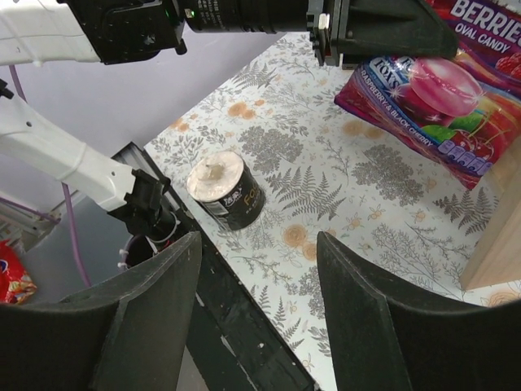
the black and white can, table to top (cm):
11
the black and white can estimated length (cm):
14
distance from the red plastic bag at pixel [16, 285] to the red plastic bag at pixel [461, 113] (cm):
80
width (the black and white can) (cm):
9
